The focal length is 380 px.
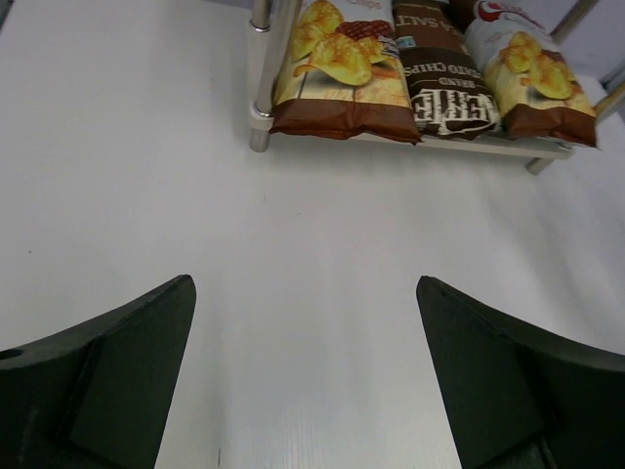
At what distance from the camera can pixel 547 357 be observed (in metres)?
0.07

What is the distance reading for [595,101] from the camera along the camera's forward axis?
31.57 inches

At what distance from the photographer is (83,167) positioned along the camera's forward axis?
426 mm

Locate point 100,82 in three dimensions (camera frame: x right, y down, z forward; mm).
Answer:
(-278, -202, 489)

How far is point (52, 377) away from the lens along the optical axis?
66mm

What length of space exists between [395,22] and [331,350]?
43.3cm

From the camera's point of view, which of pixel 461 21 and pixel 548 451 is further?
pixel 461 21

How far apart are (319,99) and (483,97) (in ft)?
0.76

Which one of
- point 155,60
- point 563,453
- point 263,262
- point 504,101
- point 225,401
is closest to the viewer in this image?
point 563,453

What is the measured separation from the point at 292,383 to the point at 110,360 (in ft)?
1.02

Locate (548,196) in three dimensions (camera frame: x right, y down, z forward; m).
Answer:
(0.378, -0.066, 0.608)

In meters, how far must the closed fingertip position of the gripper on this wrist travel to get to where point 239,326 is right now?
0.26

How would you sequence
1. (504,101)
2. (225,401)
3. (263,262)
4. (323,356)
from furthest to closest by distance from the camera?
(504,101), (263,262), (323,356), (225,401)

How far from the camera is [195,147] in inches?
18.86

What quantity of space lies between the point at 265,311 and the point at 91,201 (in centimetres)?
22.3

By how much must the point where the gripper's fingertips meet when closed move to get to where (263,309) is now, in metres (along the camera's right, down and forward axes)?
(-0.052, 0.056, 0.253)

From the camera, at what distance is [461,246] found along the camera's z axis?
1.680ft

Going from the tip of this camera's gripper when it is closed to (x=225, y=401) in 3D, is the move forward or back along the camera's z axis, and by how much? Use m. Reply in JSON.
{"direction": "forward", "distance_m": 0.202}

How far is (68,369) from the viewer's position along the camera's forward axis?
0.07 m

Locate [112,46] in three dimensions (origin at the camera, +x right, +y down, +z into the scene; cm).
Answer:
(-28.1, -26.7, 52.5)

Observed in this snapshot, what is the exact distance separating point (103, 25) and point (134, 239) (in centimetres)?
35.3

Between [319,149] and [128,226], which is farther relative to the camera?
[319,149]

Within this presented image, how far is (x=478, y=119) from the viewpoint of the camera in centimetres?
48.7

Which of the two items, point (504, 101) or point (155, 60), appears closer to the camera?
point (504, 101)

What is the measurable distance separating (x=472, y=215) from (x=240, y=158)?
334mm

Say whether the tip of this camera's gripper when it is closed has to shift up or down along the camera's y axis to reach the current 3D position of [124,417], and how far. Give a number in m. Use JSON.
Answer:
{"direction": "down", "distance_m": 0.025}

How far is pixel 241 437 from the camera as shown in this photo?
0.34 m
